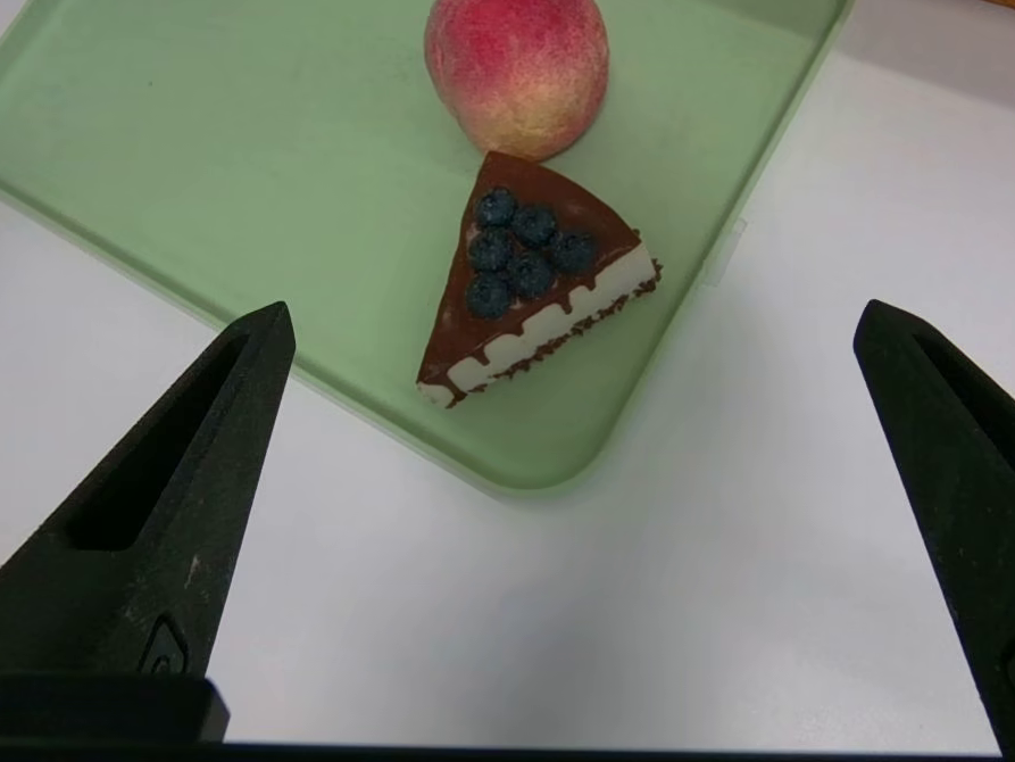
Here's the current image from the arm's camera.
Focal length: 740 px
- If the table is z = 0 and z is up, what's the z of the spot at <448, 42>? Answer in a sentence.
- It's 6.9 cm up.
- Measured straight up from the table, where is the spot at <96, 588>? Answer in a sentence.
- Its height is 21.8 cm.
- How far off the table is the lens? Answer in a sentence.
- It's 28.1 cm up.
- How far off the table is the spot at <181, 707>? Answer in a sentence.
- It's 22.6 cm up.
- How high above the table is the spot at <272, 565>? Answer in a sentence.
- It's 0.0 cm up.
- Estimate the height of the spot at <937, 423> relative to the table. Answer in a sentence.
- It's 18.0 cm up.
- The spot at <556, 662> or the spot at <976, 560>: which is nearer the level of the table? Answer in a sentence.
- The spot at <556, 662> is lower.
